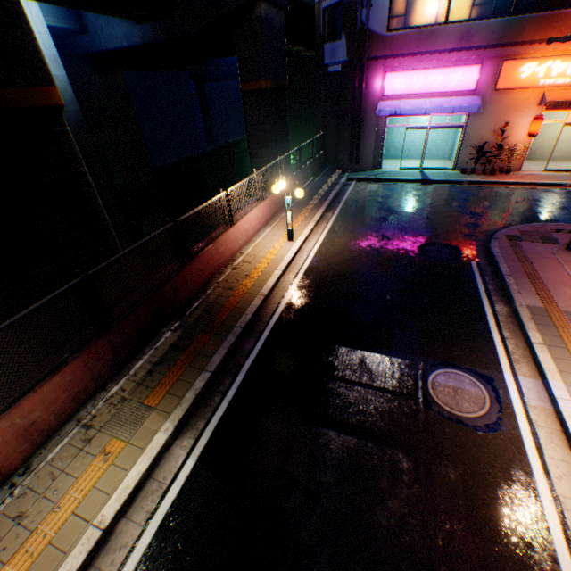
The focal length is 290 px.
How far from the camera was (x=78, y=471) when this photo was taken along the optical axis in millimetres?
4539

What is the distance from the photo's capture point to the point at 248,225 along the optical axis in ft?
35.0

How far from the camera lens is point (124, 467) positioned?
179 inches

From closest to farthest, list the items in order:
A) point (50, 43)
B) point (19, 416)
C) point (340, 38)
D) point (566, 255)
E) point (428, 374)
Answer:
1. point (19, 416)
2. point (428, 374)
3. point (566, 255)
4. point (50, 43)
5. point (340, 38)

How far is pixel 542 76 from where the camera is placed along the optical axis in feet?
44.9

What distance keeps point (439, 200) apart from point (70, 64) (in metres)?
21.5

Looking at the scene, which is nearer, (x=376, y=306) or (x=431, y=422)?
(x=431, y=422)

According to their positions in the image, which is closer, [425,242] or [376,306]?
[376,306]

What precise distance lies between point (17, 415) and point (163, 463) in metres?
2.37

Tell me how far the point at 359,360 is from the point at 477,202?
38.2 feet

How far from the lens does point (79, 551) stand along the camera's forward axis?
373 centimetres

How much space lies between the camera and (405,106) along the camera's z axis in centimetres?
1587

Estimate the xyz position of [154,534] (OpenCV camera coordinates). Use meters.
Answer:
(-1.83, 3.49, 3.99)

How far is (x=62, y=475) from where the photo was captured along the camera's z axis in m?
4.50

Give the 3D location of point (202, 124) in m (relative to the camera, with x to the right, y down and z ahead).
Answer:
(-16.45, -31.76, 56.31)

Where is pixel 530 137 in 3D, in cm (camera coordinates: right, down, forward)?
(1255, -756, 1462)

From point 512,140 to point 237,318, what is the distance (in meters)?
18.1

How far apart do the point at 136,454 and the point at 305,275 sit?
6294 millimetres

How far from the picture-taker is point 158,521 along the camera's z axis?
13.5 ft

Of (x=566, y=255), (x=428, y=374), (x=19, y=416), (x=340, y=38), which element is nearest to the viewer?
(x=19, y=416)

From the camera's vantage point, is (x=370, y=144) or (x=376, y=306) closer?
(x=376, y=306)

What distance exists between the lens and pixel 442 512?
399 centimetres

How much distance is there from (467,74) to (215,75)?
48864 mm
